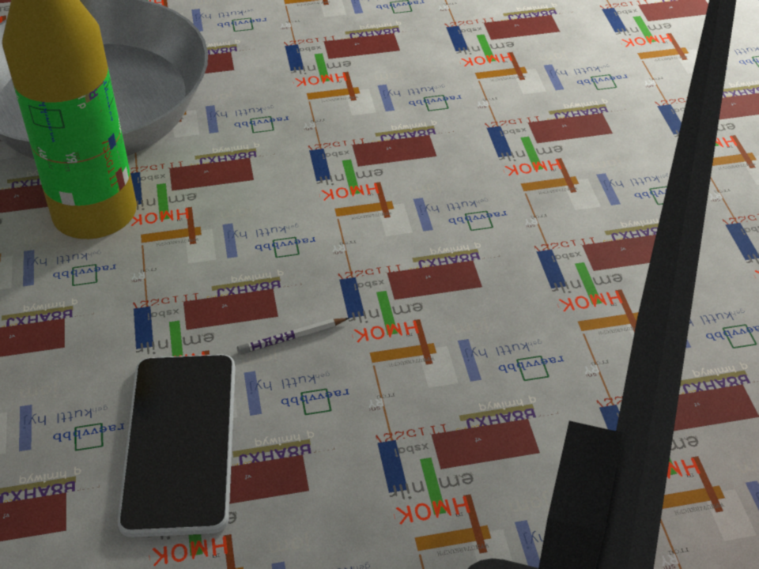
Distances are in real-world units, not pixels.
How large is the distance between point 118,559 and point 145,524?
0.096ft

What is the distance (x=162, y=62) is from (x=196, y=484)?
52.6 cm

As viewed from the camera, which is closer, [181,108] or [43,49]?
[43,49]

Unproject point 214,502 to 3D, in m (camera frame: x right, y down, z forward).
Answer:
(-0.117, 0.155, 0.838)

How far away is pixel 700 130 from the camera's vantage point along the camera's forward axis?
44.8cm

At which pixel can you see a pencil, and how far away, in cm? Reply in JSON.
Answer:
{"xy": [289, 335], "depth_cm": 94.8}

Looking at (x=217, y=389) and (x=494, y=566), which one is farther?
(x=217, y=389)

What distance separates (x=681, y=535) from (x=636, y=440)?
0.456 metres

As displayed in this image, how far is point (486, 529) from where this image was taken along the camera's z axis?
830 mm

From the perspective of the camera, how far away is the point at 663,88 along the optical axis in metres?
1.180

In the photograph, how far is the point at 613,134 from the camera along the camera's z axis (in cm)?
113.0

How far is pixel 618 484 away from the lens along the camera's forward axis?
499 mm

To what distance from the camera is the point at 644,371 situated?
467 millimetres

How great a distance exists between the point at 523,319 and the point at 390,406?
0.142m

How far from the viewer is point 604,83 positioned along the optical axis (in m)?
1.186

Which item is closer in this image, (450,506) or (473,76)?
(450,506)

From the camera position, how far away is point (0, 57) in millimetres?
1184

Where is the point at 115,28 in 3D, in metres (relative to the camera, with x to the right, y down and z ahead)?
(-0.275, -0.267, 1.227)
